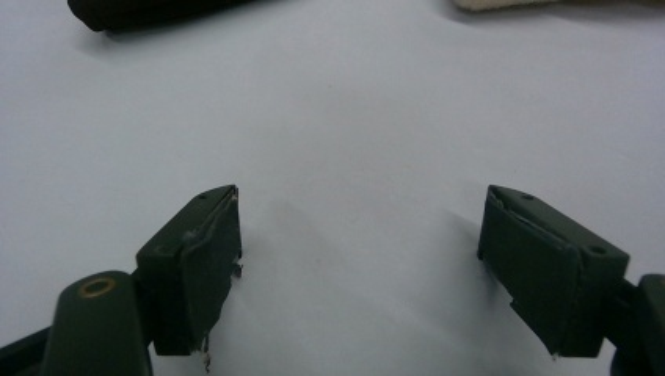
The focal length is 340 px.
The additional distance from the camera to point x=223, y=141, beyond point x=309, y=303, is 28 millimetres.
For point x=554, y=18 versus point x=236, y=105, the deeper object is point x=554, y=18.
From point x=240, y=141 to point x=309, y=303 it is 64 millimetres.
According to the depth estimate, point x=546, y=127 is 130 millimetres from the camera.
